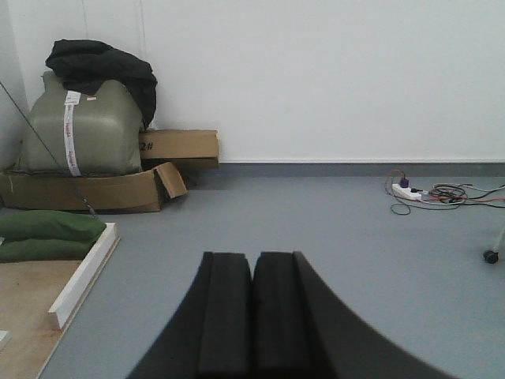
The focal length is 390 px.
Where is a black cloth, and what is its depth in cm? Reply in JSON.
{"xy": [84, 63], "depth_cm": 217.0}
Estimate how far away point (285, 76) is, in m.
2.50
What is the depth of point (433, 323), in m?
1.40
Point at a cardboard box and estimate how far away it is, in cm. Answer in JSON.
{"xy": [190, 149], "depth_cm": 236.5}
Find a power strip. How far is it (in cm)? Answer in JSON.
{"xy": [402, 193], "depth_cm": 242.7}
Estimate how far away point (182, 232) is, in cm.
200.4
